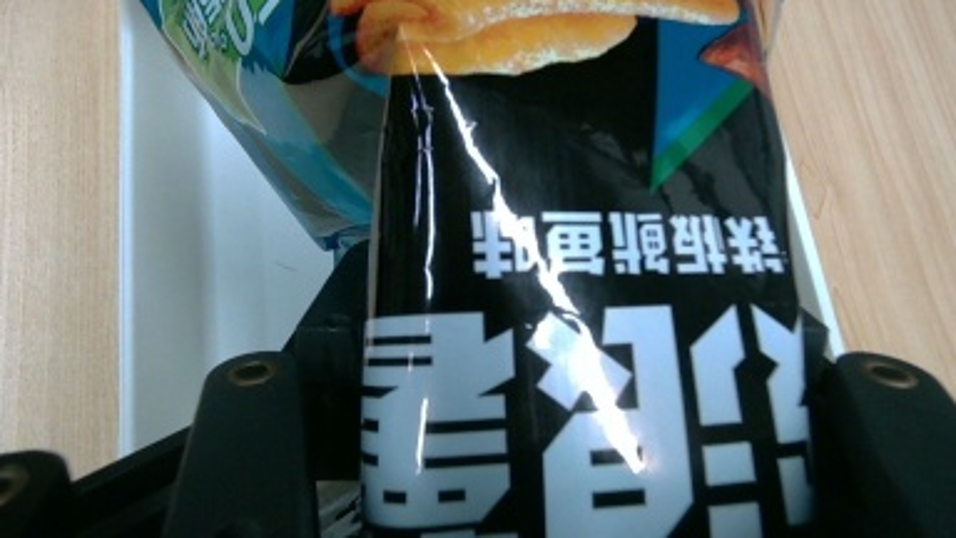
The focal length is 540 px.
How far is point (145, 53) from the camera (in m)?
0.185
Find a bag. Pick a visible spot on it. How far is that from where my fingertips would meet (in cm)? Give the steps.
Where the fingertips would meet: pixel (529, 270), depth ≈ 11.2 cm
Bag: pixel (571, 227), depth ≈ 6.3 cm
Ahead = object depth - fingertip depth = 6.3 - 11.2 = -4.9 cm
Right of the fingertips ≈ 0.1 cm
Down from the fingertips ≈ -0.8 cm
Straight-line distance = sqrt(ahead^2 + right^2 + down^2) = sqrt((-4.9)^2 + 0.1^2 + (-0.8)^2) = 5.0 cm
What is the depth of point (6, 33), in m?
0.196
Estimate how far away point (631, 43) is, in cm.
6.7
